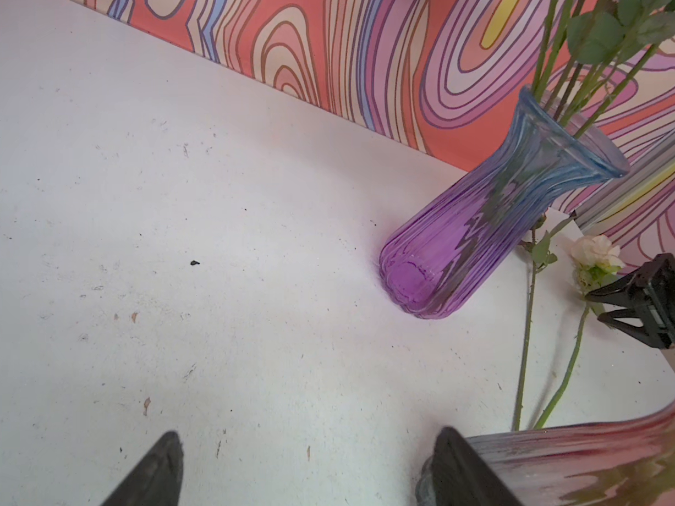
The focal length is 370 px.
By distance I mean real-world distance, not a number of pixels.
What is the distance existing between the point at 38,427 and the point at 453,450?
0.803 feet

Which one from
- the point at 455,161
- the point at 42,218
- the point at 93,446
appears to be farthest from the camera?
the point at 455,161

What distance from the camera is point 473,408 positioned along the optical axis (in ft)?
1.279

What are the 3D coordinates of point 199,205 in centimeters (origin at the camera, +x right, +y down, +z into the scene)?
(-14.1, -4.6, 36.4)

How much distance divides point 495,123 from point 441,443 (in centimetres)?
72.9

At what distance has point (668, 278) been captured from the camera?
0.476 metres

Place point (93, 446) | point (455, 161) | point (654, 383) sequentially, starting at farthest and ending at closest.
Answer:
1. point (455, 161)
2. point (654, 383)
3. point (93, 446)

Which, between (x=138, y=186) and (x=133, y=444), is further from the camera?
(x=138, y=186)

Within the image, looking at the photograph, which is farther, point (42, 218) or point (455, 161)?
point (455, 161)

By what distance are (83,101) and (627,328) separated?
2.331 ft

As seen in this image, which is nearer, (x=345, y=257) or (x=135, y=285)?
(x=135, y=285)

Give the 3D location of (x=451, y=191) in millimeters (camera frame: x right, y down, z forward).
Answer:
(111, -58, 376)

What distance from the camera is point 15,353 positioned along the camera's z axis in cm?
22.1

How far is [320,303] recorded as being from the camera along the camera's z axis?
37.0 centimetres

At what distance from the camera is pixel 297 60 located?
588mm

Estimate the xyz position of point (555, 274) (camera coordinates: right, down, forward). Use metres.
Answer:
(0.361, 0.033, 0.655)

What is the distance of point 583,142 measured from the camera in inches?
12.85

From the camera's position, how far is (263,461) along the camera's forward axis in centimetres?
26.2

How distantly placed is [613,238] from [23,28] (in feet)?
3.519

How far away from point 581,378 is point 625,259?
433 mm

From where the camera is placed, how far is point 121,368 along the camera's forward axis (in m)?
0.248

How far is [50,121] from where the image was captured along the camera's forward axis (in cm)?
33.2

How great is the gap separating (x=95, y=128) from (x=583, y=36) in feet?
1.410
